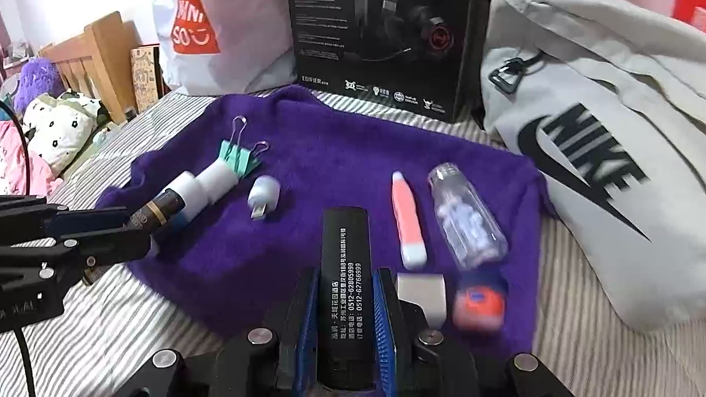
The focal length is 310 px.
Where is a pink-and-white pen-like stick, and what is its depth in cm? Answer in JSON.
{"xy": [408, 219], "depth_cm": 22.2}
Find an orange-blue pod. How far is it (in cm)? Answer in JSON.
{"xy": [480, 300], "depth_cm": 16.7}
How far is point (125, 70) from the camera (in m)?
0.66
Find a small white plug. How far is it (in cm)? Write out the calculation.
Pixel: (263, 194)
Edges: (257, 219), (270, 176)
Size in pixels = √((270 - 257)² + (219 - 176)²) = 45 px
Physical size ≈ 3.5 cm
Distance = focal length × physical size / size in pixels = 310 × 3.5 / 45 = 24.1 cm
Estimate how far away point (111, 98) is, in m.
0.70
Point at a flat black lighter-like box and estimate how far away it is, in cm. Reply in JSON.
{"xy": [343, 288], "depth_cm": 11.1}
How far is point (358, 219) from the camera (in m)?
0.13
